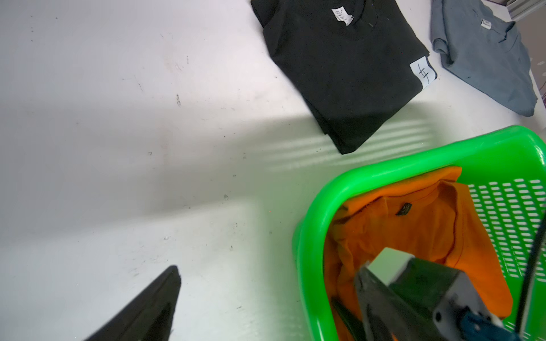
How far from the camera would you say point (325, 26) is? approx. 28.6 centimeters
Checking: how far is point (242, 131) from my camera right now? approx. 22.0 centimeters
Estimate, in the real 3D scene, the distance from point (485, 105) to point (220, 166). approx. 55.8 centimeters
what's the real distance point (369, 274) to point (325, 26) approx. 31.7 centimeters
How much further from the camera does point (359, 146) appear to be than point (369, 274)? approx. 17.9 centimeters
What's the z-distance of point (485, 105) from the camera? approx. 40.2 centimeters
